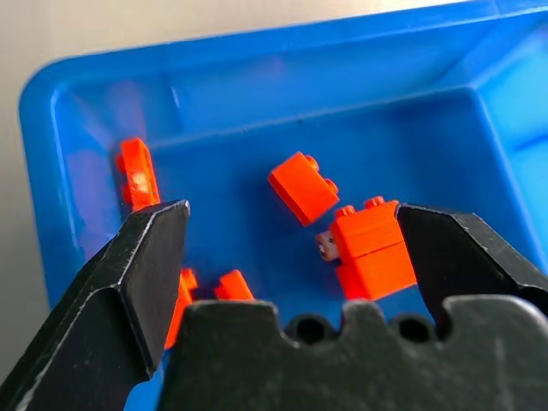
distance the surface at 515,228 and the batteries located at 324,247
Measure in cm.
~11.0 cm
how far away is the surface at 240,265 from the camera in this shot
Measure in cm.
Looks like 16.0 cm.
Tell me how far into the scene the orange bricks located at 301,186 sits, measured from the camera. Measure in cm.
15.5 cm or so.
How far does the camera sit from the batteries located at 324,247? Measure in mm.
Approximately 160 mm.
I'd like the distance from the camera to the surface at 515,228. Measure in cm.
About 18.1 cm.
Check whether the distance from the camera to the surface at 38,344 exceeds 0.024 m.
Yes
